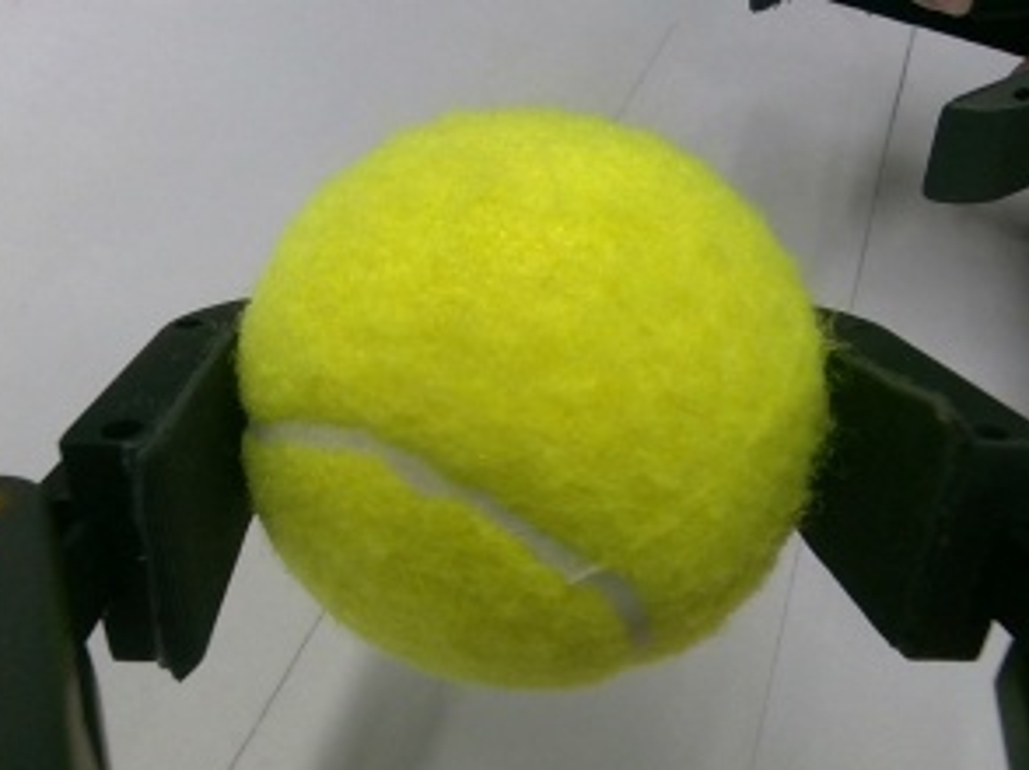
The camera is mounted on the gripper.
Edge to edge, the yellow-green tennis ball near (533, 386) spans 0.051 meters.
